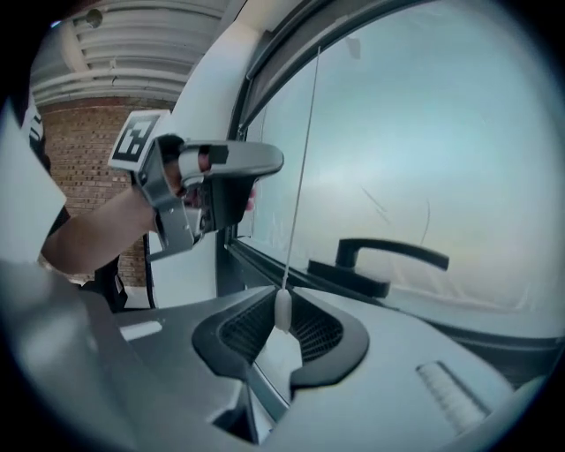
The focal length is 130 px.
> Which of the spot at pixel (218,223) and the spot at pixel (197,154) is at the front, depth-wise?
The spot at pixel (197,154).
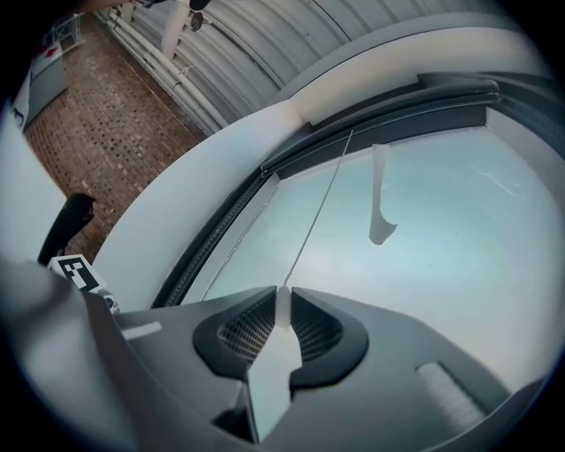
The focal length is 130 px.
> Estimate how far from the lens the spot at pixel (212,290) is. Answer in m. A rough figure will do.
Roughly 0.33 m.
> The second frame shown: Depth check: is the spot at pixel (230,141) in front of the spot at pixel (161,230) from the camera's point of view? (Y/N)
N.
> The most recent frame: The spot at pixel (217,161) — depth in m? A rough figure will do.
Roughly 0.48 m.
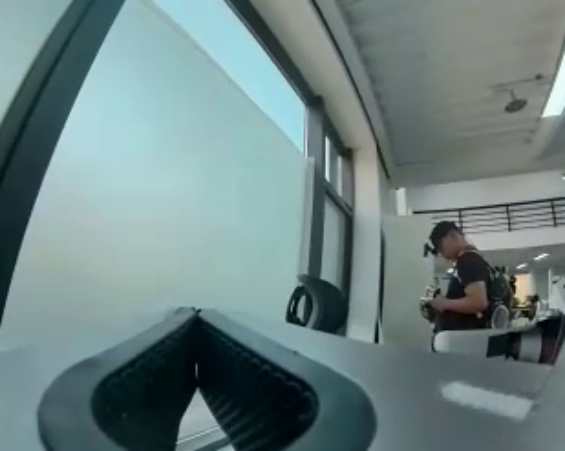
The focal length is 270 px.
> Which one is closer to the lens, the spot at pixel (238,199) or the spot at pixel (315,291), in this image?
The spot at pixel (315,291).
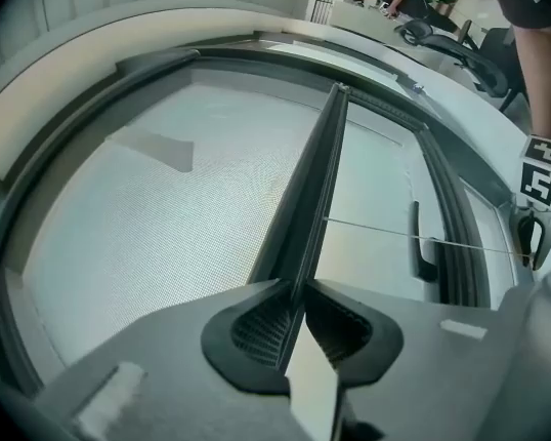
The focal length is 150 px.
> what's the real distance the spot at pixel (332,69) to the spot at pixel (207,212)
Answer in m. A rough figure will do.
Roughly 0.46 m.
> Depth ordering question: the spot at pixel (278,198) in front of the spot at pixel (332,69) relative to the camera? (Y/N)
Y.
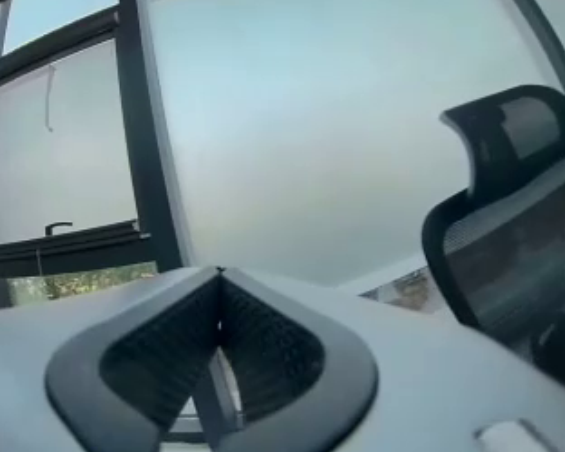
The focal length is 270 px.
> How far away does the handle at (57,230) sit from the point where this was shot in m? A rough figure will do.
Roughly 0.76 m.
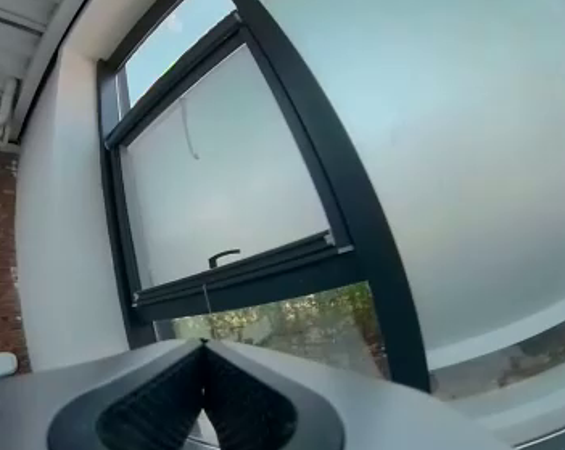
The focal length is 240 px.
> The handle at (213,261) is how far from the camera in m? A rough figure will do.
Roughly 0.73 m.
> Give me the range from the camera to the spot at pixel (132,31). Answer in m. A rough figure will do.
Roughly 0.99 m.
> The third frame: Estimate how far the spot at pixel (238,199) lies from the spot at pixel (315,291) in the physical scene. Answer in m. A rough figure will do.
Roughly 0.60 m.
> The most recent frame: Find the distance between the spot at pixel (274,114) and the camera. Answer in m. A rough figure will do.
Roughly 0.69 m.
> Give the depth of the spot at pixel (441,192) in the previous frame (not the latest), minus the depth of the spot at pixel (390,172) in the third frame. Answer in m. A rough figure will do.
-2.91 m.
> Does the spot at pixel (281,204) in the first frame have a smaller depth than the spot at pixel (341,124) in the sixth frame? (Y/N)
Y.
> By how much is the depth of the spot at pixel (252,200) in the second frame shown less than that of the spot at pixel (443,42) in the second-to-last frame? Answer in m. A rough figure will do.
0.33 m.
